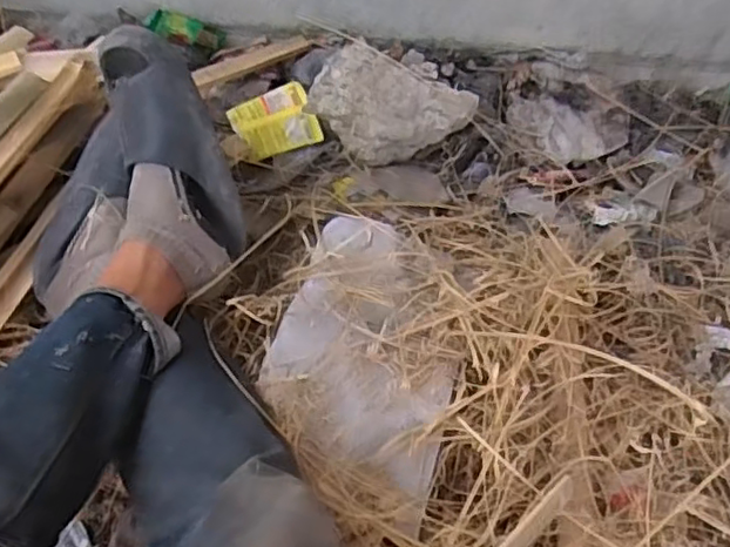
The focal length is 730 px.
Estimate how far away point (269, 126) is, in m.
1.097
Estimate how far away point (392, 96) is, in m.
1.050
